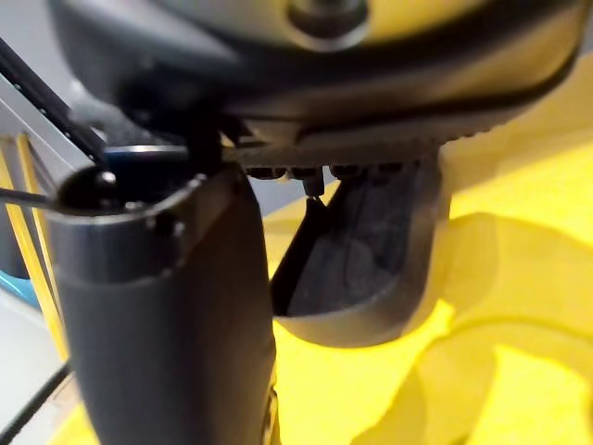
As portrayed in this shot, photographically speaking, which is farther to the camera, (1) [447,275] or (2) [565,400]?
(1) [447,275]

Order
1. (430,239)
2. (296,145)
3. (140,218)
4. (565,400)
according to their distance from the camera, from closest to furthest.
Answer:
(140,218) < (296,145) < (565,400) < (430,239)

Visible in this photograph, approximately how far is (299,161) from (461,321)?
0.383ft

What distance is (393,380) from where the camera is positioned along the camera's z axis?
12.9 cm

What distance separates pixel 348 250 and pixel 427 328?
53mm

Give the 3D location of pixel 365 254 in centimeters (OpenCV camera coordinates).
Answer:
(3.2, 1.3, 14.4)

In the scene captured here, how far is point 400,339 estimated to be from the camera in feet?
0.438

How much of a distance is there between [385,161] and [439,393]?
0.106m

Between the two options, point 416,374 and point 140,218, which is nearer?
point 140,218

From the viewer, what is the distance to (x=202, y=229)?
1.83 inches

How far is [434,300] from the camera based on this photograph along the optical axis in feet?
0.466

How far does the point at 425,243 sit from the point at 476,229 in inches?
1.78

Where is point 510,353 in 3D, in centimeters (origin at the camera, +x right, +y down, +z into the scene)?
(8.8, 5.3, 11.9)

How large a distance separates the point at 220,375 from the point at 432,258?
5.13 inches

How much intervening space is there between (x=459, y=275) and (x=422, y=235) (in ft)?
0.123

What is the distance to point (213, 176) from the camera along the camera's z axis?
51mm

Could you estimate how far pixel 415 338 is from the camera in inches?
5.21

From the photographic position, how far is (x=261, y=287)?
0.069 meters

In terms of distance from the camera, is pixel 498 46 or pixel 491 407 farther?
pixel 491 407

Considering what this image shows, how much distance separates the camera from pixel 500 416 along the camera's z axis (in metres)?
0.107

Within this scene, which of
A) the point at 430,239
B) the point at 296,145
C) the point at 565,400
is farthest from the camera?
the point at 430,239

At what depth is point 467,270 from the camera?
0.151 meters

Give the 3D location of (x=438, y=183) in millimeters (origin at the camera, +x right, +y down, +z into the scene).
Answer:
(88, -30, 183)
